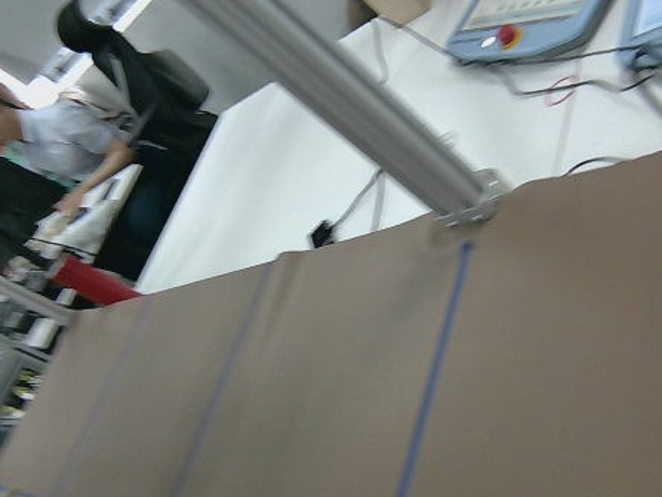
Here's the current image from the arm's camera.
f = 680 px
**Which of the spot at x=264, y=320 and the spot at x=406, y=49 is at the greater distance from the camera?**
the spot at x=406, y=49

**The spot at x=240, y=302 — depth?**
112.5 cm

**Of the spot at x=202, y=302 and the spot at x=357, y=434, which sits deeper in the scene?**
the spot at x=202, y=302

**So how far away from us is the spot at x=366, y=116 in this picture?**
62.4 cm

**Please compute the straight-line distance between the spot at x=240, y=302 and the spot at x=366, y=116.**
57.2 cm

